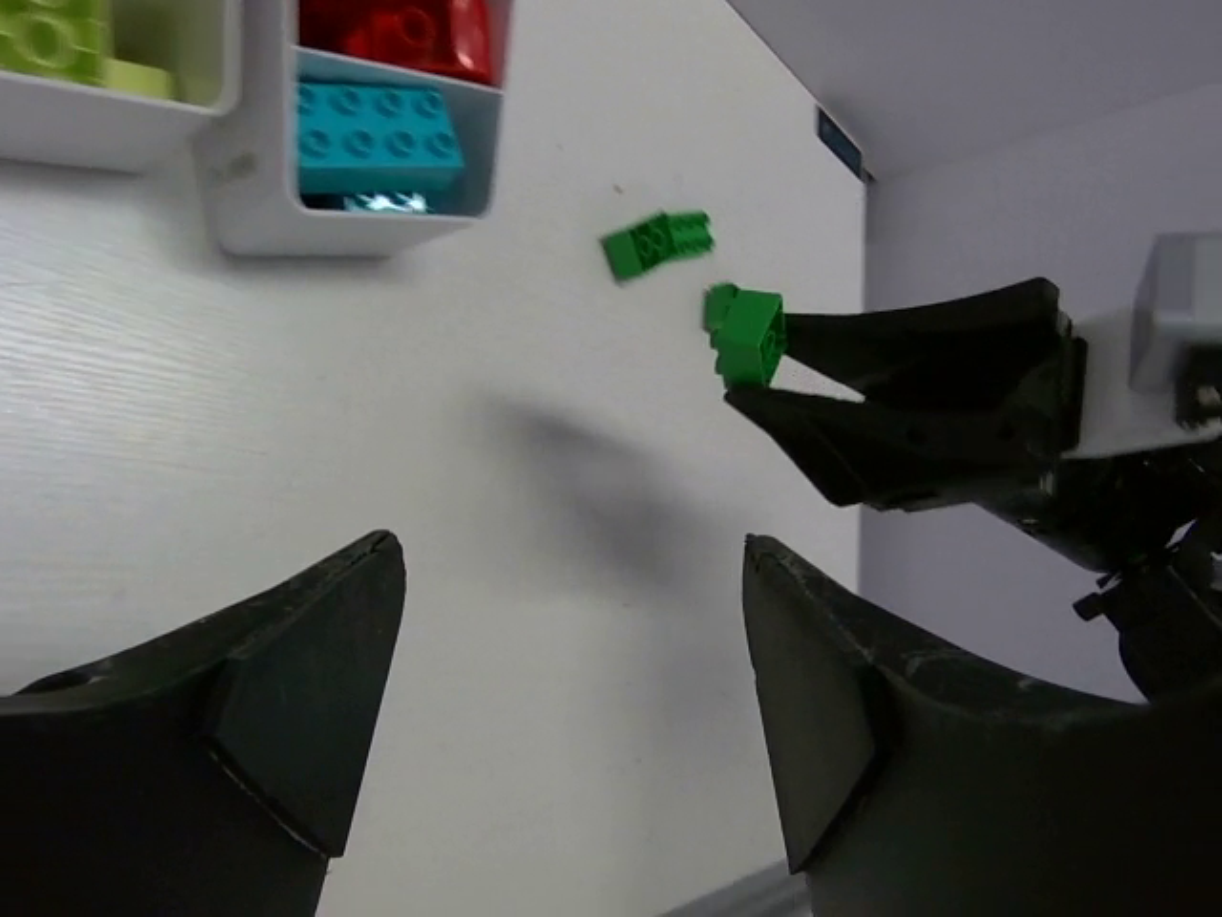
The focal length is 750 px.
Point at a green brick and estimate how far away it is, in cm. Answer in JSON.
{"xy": [58, 39], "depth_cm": 22.2}
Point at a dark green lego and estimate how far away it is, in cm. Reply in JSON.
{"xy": [745, 319], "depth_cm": 31.5}
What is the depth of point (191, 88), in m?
0.258
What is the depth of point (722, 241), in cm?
59.2
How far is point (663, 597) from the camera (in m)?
0.520
